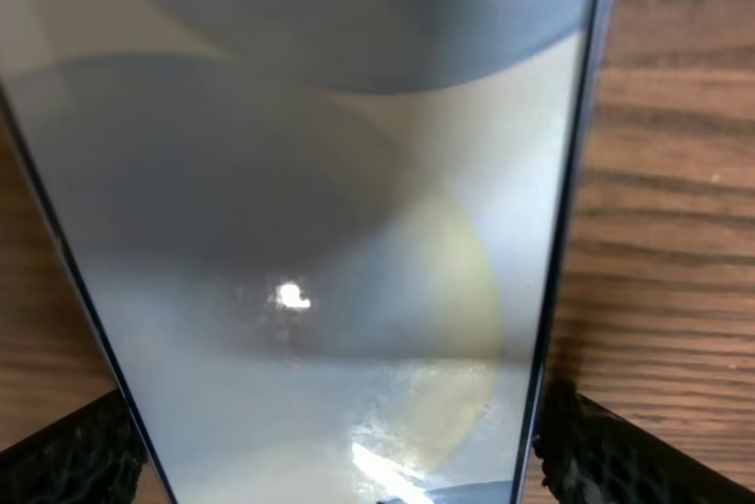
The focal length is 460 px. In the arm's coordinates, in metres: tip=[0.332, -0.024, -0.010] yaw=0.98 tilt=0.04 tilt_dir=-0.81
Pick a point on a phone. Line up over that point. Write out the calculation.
Phone: pixel (300, 151)
Spot straight below the gripper: (348, 412)
Error right in the picture: about -0.007 m
Error up in the picture: about 0.057 m
Picture right, in the arm's axes = (cos(yaw), sin(yaw)) = (cos(0.98), sin(0.98)) = (0.557, 0.830)
Picture up, in the arm's axes = (-sin(yaw), cos(yaw)) = (-0.830, 0.557)
Move = error right * picture right + error up * picture up = -0.007 * (0.557, 0.830) + 0.057 * (-0.830, 0.557) = (-0.051, 0.026) m
Target = tip + move = (0.332, -0.024) + (-0.051, 0.026) = (0.281, 0.002) m
Distance to move = sqrt((-0.051)^2 + 0.026^2) = 0.057 m
Lined up before moving (within 0.02 m)? 0.057 >= 0.02, so no
